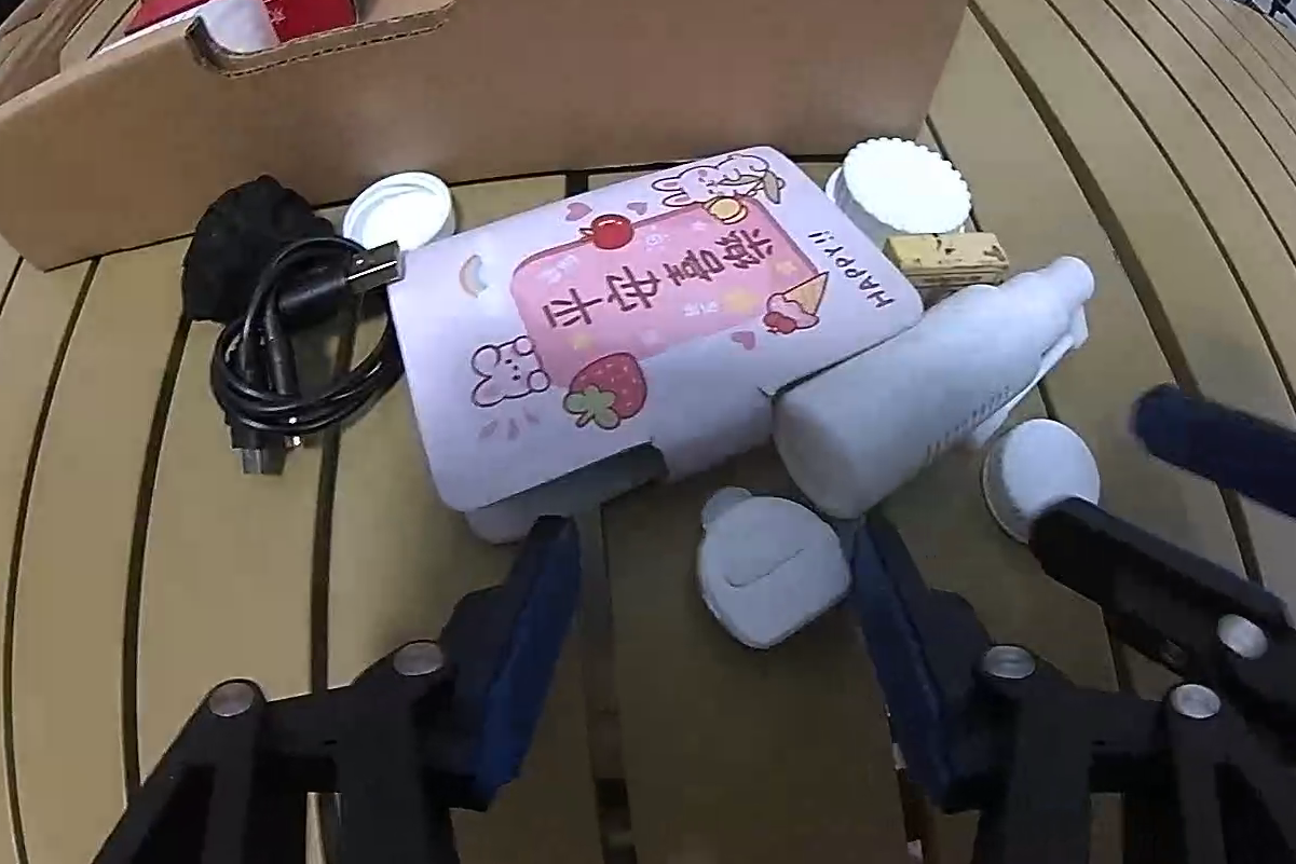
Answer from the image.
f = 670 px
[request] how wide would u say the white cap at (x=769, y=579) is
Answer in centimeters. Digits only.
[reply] 2.7
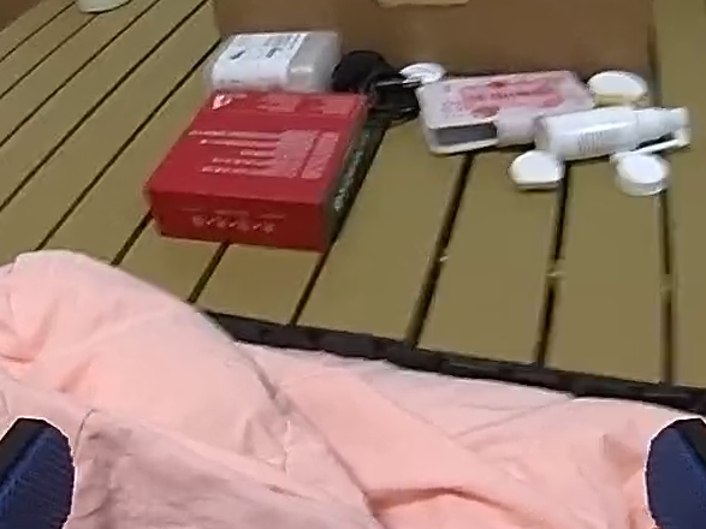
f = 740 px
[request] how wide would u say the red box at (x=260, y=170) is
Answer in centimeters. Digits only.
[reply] 11.5
